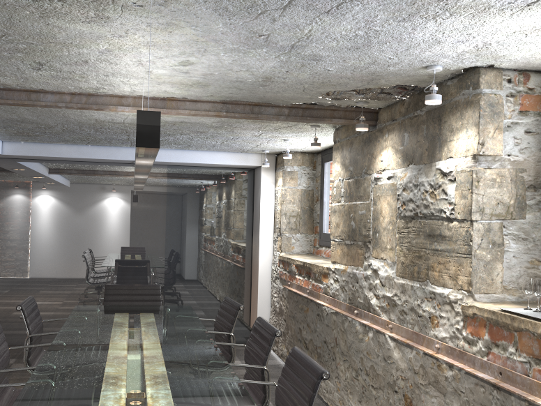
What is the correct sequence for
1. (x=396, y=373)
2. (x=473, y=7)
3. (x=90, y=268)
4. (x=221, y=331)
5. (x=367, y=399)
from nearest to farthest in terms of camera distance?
(x=473, y=7) < (x=396, y=373) < (x=367, y=399) < (x=221, y=331) < (x=90, y=268)

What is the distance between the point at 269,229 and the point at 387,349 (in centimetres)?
318

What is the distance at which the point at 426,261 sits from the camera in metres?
3.29

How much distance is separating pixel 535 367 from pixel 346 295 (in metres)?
2.11

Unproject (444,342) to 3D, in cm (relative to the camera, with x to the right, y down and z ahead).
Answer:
(85, 68, 304)

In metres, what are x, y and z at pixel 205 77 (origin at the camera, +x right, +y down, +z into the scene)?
(-0.34, -0.65, 3.20)

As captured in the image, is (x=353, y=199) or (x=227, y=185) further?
(x=227, y=185)

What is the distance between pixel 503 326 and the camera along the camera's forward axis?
258 cm

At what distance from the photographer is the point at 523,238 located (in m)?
2.94

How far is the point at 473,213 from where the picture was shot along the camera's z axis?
113 inches

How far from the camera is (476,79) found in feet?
9.47

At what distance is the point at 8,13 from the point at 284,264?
4315 millimetres

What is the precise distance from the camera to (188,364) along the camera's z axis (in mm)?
2977

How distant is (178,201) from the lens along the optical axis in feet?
22.7

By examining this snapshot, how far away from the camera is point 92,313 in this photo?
443 centimetres

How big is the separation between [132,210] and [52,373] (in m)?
4.23

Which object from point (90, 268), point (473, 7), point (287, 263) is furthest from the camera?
point (90, 268)

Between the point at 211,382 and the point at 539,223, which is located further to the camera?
the point at 539,223

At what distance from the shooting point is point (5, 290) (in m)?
6.52

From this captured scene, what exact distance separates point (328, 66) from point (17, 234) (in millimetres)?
4811

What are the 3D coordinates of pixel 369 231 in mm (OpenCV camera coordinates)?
(645, 184, 4054)

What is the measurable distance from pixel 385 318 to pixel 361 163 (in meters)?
1.09
